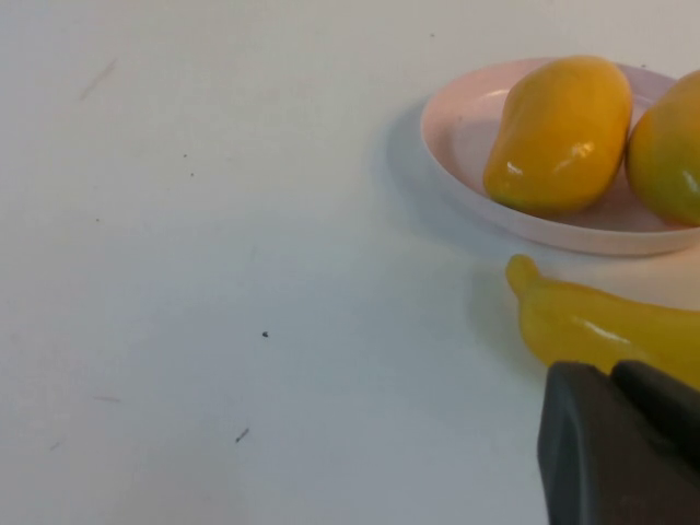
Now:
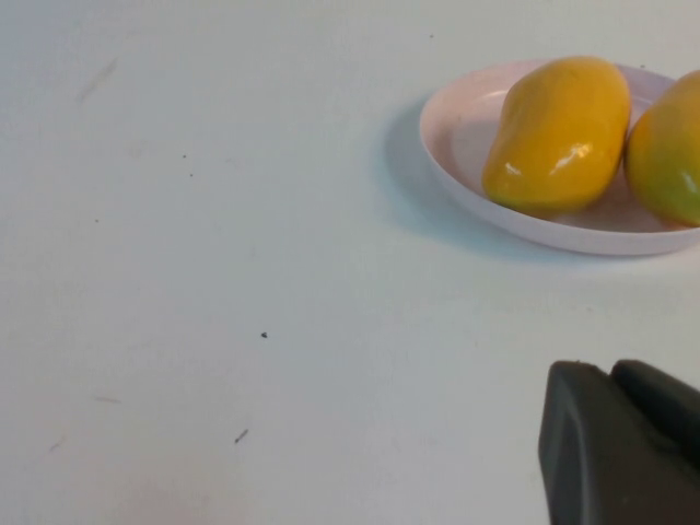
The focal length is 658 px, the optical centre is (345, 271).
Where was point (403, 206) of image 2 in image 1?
[404, 206]
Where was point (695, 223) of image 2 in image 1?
[696, 223]
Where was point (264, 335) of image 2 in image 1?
[264, 334]
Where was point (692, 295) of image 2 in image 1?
[695, 295]
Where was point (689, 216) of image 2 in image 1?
[691, 215]
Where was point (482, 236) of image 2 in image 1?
[484, 236]
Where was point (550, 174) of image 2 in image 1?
[552, 173]
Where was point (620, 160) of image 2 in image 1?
[622, 159]
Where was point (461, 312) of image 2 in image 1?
[462, 312]
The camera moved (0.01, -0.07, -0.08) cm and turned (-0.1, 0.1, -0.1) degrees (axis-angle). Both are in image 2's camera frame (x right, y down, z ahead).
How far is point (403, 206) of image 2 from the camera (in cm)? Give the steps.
Match in image 1: (404, 206)
Lens distortion: small
Corrected for the turn = (404, 206) rotated by (0.1, -0.1, 0.1) degrees = (403, 205)
Parallax in y = 205 - 206 = -1 px, too small to triangulate
Estimated depth ≈ 35.4 cm
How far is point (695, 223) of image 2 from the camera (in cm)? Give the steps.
Match in image 1: (696, 223)
Lens distortion: small
Corrected for the turn = (696, 223) rotated by (0.1, -0.1, 0.1) degrees = (695, 223)
Parallax in x = 695 - 695 = 0 px, too small to triangulate
Estimated depth ≈ 30.4 cm
